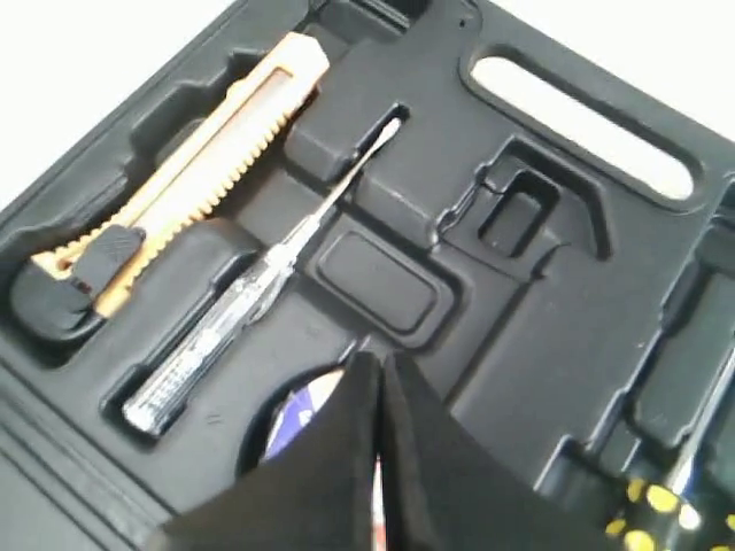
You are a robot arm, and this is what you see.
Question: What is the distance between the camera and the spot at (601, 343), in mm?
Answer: From where the picture was taken, the spot at (601, 343) is about 174mm away.

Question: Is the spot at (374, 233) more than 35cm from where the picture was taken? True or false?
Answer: False.

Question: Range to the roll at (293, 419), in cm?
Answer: From where the picture was taken, the roll at (293, 419) is about 16.7cm away.

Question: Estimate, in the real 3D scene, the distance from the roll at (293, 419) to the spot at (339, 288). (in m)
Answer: Between the roll at (293, 419) and the spot at (339, 288), the distance is 0.043m.

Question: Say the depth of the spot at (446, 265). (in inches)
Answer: The spot at (446, 265) sits 7.4in from the camera.

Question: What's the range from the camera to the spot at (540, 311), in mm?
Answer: The estimated depth of the spot at (540, 311) from the camera is 178mm.

